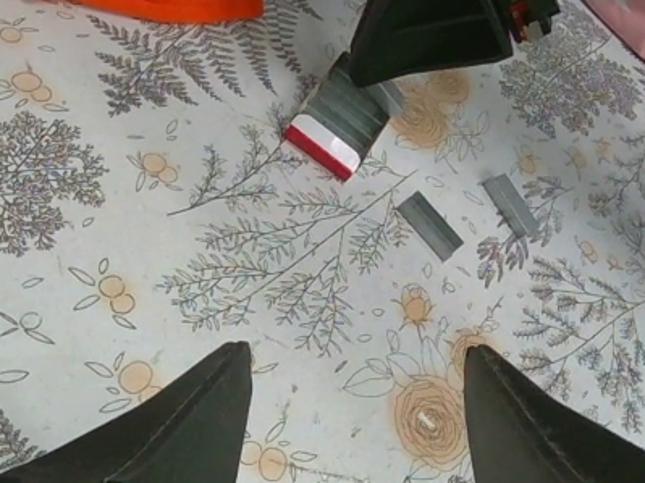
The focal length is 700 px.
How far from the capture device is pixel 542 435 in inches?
3.53

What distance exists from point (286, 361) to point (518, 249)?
15.5 centimetres

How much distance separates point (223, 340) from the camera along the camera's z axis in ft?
0.92

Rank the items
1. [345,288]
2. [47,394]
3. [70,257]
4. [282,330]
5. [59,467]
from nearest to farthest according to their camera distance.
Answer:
[59,467], [47,394], [70,257], [282,330], [345,288]

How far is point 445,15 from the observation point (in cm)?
30.2

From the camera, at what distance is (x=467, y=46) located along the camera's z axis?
12.18 inches

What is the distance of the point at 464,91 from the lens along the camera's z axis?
41.5 centimetres

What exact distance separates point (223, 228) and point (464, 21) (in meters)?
0.14

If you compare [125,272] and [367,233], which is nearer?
[125,272]

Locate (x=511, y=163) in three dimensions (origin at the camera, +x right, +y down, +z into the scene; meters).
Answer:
(0.112, -0.045, 0.404)

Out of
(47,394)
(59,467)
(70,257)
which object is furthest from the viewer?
(70,257)

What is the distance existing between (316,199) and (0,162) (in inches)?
5.23

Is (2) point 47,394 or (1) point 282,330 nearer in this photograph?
(2) point 47,394

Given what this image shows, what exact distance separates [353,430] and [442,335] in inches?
2.73

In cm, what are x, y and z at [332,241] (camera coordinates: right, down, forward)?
(0.5, 0.0, 32.5)

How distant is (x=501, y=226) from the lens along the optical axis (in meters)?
0.38

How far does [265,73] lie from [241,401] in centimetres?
24.8

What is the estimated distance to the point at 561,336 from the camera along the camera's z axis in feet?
1.18

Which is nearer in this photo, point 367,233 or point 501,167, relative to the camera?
point 367,233

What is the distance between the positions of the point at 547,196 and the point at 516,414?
328mm

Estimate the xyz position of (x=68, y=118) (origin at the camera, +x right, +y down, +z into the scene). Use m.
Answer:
(-0.104, -0.050, 0.296)

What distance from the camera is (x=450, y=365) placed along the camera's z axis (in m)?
0.32

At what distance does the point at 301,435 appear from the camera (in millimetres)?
275
